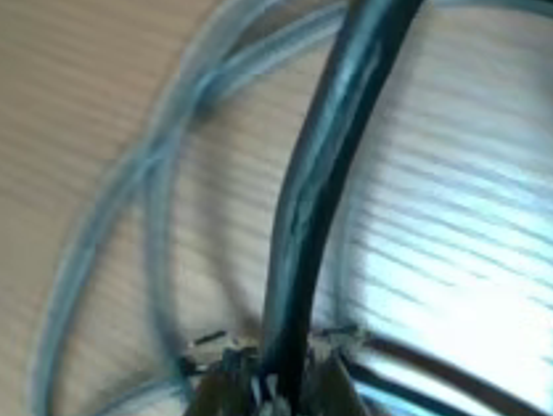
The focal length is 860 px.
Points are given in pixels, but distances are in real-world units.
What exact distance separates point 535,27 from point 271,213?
6.5 centimetres

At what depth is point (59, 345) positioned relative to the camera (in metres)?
0.220

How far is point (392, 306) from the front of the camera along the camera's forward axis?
0.167m

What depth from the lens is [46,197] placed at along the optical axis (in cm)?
21.4

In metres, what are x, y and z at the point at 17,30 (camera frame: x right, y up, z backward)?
(-0.065, 0.044, -0.210)

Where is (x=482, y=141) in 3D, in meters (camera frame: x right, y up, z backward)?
(0.036, 0.012, -0.152)

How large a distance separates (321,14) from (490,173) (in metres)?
0.044

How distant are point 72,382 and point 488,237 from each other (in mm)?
116

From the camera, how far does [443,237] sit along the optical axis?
159mm

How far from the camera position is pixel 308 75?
168mm

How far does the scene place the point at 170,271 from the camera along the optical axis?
19.6cm

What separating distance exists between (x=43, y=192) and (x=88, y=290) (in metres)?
0.027

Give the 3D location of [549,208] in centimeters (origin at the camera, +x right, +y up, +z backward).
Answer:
(4.6, 0.0, -14.8)

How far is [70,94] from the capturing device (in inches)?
8.01

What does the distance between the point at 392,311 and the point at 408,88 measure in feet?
0.140

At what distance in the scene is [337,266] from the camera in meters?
0.172

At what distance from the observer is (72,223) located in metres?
0.210

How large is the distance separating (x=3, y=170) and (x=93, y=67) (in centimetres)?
4.3
